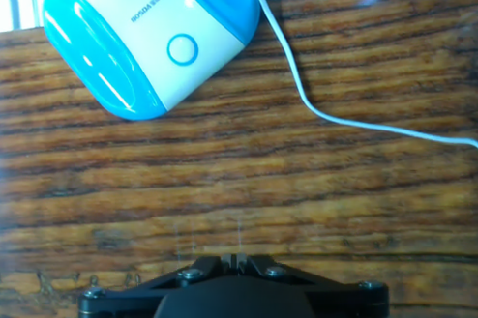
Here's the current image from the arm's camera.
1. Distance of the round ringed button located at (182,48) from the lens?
~36.8cm
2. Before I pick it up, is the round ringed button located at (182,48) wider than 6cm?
Nope
